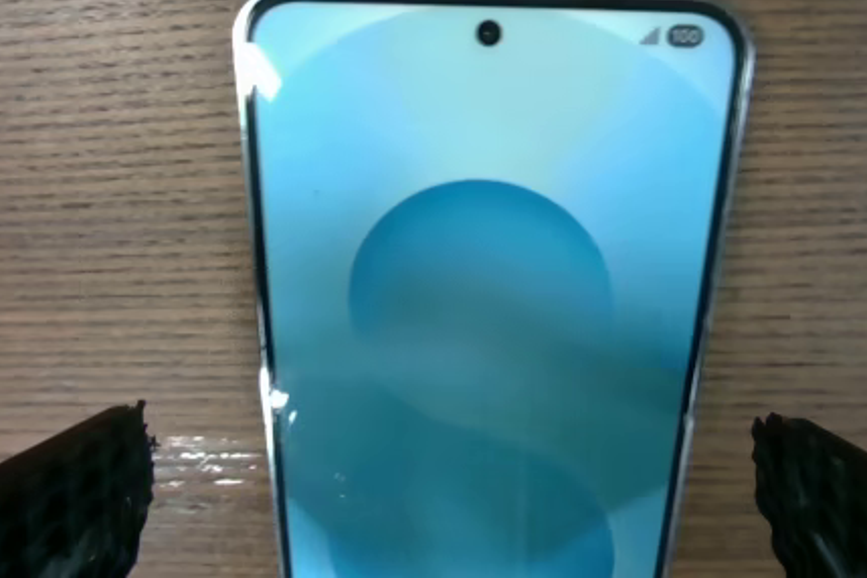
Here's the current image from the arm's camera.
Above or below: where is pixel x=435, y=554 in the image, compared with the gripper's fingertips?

Below

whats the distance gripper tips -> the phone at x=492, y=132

Approx. 0.05 metres

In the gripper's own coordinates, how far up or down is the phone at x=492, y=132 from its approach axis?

0.04 metres up

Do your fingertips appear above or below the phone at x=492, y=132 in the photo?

Below

